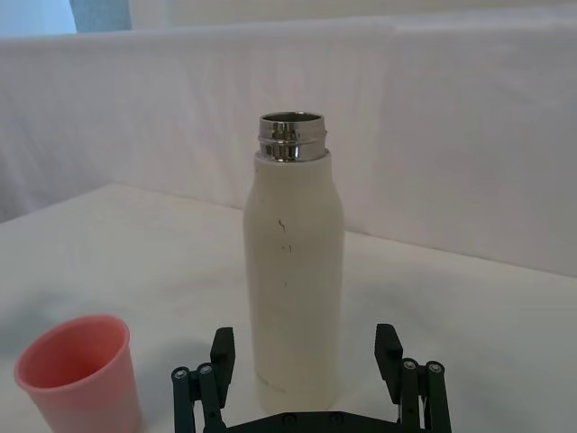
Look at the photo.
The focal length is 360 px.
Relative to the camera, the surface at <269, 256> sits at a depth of 217 mm.
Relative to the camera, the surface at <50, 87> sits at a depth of 740 mm.
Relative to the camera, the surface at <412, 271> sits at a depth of 466 mm.
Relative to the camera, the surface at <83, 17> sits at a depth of 998 mm.
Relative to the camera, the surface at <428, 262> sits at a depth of 487 mm.
